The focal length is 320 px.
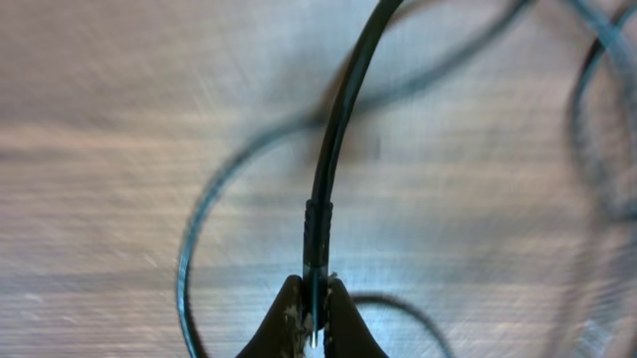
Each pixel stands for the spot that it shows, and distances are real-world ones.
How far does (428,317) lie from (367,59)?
120mm

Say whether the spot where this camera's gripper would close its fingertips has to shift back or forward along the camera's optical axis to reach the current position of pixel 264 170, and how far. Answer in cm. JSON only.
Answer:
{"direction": "forward", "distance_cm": 4.3}

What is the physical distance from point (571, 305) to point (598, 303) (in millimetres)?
12

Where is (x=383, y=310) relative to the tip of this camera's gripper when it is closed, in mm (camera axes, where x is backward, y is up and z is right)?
(-57, -28, 31)

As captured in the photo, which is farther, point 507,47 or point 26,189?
point 26,189

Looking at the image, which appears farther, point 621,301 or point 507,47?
point 621,301

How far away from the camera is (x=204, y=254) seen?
0.488 ft

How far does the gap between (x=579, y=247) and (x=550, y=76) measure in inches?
3.00

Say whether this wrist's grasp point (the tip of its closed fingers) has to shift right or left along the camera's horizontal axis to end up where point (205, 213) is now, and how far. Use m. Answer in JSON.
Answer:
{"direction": "left", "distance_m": 0.050}

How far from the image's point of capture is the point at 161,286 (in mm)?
153

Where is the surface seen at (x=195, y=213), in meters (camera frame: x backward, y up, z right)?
(-0.144, -0.015, -0.055)

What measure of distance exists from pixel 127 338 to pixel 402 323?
0.448 ft

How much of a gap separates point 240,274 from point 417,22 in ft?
0.43

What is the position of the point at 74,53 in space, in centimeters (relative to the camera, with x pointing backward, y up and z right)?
(-13.0, 5.2, -10.0)

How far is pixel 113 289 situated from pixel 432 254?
15.2 centimetres

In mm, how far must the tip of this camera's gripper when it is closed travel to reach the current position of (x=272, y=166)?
61

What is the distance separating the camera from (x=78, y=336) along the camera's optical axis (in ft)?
0.53

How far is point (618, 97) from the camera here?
4.99 inches

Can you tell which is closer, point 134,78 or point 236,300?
point 134,78

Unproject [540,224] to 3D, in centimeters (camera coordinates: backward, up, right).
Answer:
(-14.0, -1.9, 9.6)

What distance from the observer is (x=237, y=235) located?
5.75 inches

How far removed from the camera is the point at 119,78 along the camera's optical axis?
0.433 ft

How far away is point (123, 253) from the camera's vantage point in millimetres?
150

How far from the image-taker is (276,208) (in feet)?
0.47

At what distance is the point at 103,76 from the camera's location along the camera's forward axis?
0.434ft
